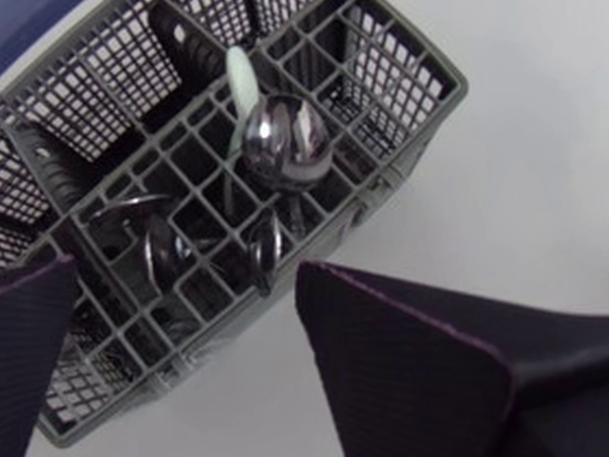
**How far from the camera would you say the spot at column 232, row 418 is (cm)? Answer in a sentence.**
From where the picture was taken, the spot at column 232, row 418 is about 27.9 centimetres away.

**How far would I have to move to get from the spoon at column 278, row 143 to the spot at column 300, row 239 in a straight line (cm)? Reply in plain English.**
Straight-line distance, the spoon at column 278, row 143 to the spot at column 300, row 239: 4.2 centimetres.

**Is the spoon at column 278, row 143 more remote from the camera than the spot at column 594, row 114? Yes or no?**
No.

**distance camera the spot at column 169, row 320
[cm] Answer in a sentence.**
The z-distance from the camera to the spot at column 169, row 320 is 17.6 centimetres.

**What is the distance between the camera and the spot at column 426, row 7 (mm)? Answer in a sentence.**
The spot at column 426, row 7 appears at a camera distance of 324 millimetres.

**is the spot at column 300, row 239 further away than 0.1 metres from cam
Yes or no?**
Yes.

